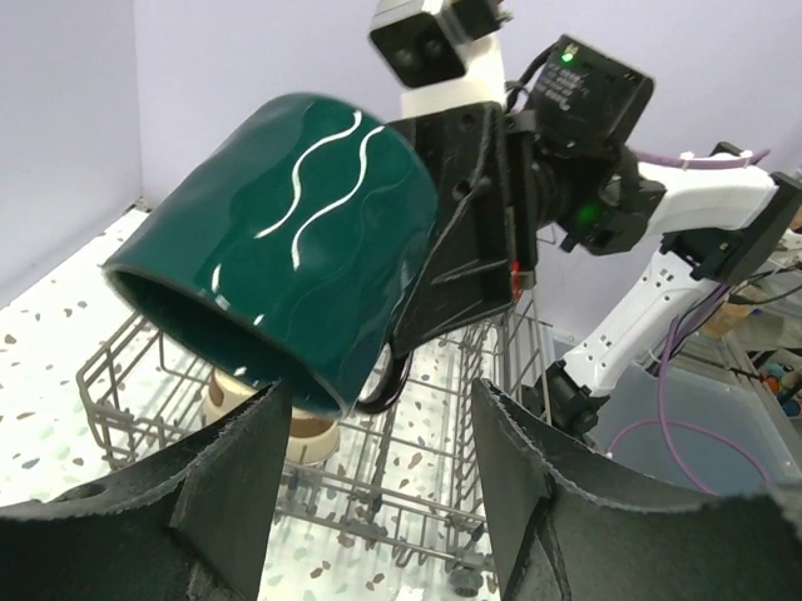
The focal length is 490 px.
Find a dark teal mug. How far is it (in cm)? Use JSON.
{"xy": [277, 266], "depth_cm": 12.6}
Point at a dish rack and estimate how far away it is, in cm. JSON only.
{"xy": [140, 387], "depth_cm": 61.0}
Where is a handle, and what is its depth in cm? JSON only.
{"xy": [389, 391], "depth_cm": 20.5}
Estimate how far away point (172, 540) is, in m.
0.07
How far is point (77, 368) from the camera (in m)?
0.60
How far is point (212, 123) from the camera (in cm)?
83.1
